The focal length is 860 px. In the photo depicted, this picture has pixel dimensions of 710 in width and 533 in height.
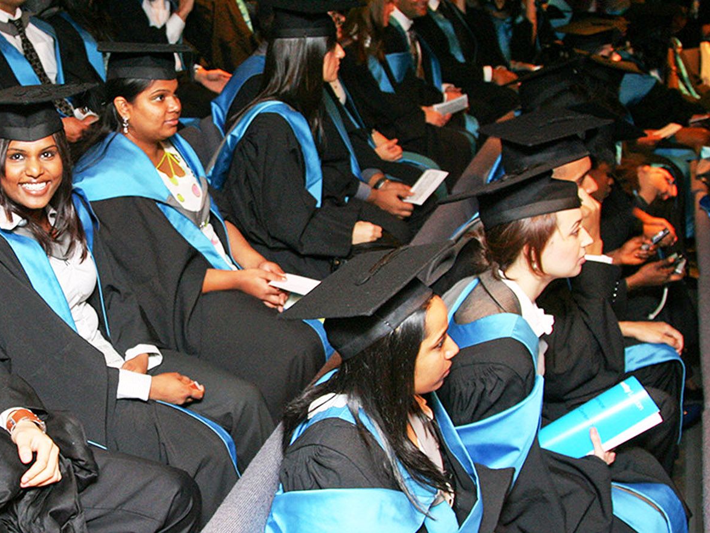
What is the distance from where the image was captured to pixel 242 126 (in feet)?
11.0

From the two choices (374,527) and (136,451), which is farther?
(136,451)

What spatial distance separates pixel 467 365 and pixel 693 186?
3147 millimetres

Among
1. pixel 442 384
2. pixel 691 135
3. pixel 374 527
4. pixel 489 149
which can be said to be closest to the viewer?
pixel 374 527

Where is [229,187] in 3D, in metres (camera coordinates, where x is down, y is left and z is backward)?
(-0.31, 0.50, -3.44)

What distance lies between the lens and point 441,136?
4864 mm

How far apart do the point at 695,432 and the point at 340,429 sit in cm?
231

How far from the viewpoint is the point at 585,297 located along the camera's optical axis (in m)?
2.84

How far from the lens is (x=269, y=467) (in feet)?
6.32

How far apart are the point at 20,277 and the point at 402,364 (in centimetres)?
111

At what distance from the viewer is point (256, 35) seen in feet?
18.5

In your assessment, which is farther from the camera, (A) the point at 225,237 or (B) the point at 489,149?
(B) the point at 489,149

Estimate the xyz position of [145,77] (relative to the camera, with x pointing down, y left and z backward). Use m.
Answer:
(-0.63, 0.70, -2.88)

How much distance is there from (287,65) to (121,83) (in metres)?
0.76

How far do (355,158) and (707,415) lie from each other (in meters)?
2.03

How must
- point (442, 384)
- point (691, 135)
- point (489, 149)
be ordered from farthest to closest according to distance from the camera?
point (691, 135)
point (489, 149)
point (442, 384)

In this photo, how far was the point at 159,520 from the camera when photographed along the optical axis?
2.00 metres

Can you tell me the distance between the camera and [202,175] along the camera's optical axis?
10.5 ft

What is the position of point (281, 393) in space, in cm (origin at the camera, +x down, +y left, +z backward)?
(41, 24, -276)

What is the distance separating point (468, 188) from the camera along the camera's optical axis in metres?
3.78

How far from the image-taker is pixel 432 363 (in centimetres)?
182

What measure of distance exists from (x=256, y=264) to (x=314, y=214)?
1.07ft
